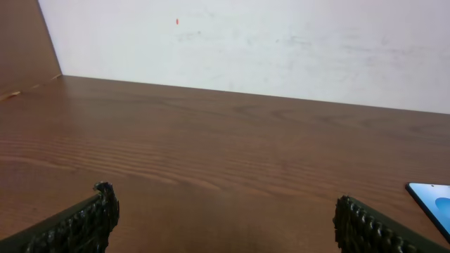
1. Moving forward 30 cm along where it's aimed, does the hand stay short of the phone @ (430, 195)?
no
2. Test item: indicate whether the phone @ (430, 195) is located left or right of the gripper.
Right, judging by the image.
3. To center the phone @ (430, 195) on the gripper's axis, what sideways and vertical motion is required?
You'd move 29.1 cm right and 15.8 cm down.
